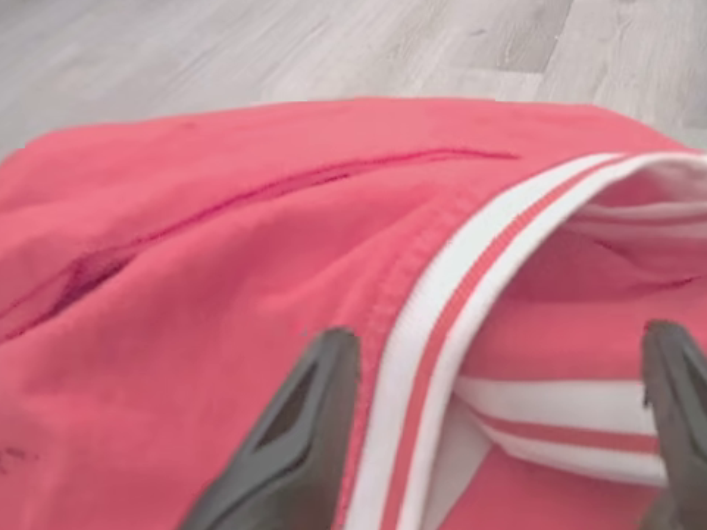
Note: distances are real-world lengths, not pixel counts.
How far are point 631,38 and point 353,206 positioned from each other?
1225mm

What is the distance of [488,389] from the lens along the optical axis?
12.6 centimetres

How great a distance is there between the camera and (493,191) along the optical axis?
0.412 feet

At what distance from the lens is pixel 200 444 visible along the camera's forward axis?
0.149m

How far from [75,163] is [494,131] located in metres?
0.098

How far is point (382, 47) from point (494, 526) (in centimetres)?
124.5

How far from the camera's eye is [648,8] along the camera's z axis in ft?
4.217

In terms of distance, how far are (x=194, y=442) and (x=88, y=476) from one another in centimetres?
2.0

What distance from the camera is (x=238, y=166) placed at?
167 mm

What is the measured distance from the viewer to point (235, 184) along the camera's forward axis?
0.527 feet

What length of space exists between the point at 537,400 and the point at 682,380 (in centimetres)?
3.9

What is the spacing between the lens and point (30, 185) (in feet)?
0.592

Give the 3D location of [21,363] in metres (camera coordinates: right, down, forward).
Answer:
(-0.063, 0.019, 0.153)

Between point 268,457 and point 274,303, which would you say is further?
point 274,303

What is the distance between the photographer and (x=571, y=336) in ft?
0.396

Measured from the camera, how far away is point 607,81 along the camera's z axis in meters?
1.096

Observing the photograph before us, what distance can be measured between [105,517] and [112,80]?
1307 mm

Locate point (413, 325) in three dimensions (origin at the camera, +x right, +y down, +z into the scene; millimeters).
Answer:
(10, 10, 123)

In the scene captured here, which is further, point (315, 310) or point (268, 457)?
point (315, 310)

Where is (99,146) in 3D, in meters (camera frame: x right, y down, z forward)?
(-0.059, -0.028, 0.186)
